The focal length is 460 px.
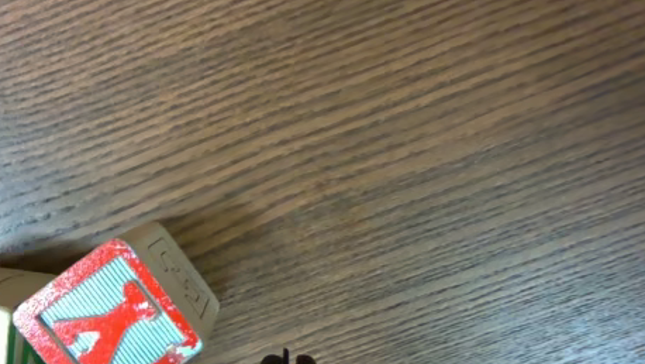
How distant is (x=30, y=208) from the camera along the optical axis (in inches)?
4.56

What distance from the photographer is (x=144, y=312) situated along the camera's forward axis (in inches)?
3.57

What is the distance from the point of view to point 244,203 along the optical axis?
0.122 m

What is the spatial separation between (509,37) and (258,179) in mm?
78

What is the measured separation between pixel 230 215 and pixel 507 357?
0.089 m

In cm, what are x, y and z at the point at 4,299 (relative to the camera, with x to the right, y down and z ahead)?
(-6.9, 2.5, 9.2)

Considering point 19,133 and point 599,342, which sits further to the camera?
point 599,342

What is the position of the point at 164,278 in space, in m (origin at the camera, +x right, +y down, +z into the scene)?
(-0.034, 0.021, 0.095)

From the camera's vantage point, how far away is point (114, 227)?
119mm

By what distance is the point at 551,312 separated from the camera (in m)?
0.133

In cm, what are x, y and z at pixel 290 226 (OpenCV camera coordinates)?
(-0.9, 1.2, 12.4)

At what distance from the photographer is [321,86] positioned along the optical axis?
12.4 cm

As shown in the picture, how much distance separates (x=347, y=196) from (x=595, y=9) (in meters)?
0.084

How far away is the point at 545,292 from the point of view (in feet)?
0.436

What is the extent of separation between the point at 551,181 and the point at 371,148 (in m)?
0.052

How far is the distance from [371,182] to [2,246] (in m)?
0.101

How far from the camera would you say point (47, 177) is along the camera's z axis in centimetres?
11.6

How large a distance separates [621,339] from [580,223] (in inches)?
1.46

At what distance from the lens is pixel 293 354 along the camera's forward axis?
0.412 feet
